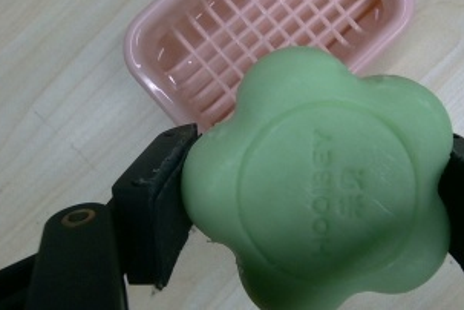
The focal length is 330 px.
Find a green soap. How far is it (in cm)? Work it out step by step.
Location: (311, 175)
Edges: (182, 178), (438, 178)
Size in the image = 438 - 182 = 256 px
Physical size ≈ 5.9 cm
Depth = focal length * physical size / size in the image = 330 * 5.9 / 256 = 7.6 cm
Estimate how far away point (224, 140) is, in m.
0.073
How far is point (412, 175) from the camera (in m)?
0.072
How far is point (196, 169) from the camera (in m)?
0.074
